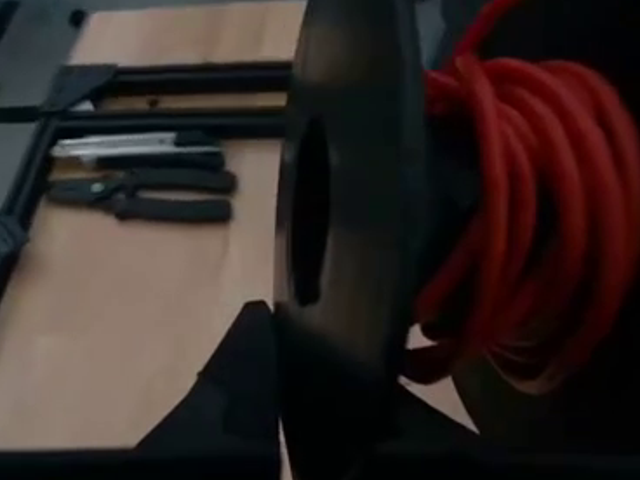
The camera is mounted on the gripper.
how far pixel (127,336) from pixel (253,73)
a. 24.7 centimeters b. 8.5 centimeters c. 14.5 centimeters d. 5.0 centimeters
a.
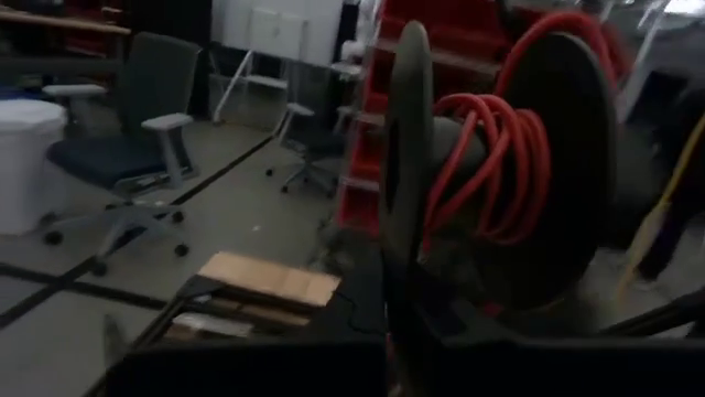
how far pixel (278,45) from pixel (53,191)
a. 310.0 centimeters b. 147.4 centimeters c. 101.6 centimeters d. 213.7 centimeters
a.
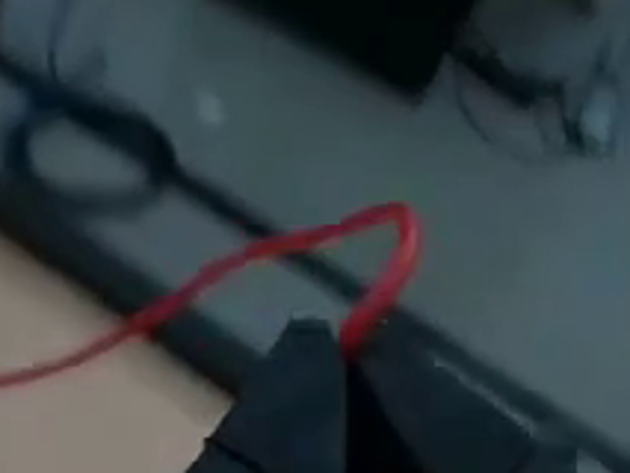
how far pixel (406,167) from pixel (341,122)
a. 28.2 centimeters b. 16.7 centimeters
b.
